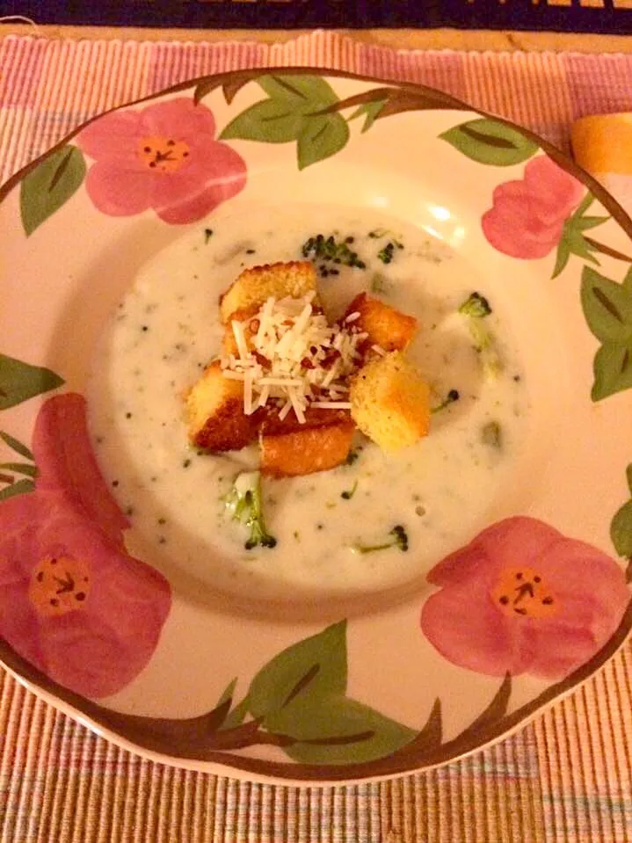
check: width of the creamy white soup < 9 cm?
no
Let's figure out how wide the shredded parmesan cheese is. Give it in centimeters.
~5.1 cm
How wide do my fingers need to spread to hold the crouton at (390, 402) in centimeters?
~2.6 cm
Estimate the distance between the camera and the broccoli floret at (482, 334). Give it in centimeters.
~42.1 cm
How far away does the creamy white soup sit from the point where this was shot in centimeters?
~39.1 cm
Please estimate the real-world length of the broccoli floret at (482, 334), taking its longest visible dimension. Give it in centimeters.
~3.1 cm
